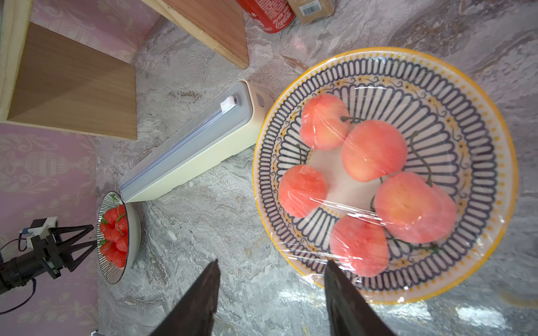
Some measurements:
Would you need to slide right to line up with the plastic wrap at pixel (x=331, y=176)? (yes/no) Yes.
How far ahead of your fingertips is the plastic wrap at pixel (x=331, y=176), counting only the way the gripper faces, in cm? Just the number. 12.0
